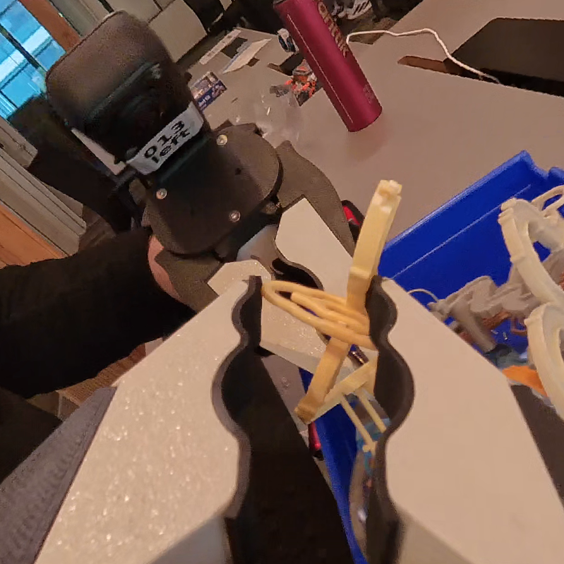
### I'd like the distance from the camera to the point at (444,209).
372 mm

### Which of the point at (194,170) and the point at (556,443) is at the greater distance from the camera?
the point at (194,170)

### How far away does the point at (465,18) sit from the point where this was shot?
837 mm

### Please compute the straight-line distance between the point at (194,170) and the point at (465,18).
756 mm

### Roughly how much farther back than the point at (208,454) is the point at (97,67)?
112 mm

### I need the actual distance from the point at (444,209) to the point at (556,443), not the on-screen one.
315 mm

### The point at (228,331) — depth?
108 mm

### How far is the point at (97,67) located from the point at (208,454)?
158 mm

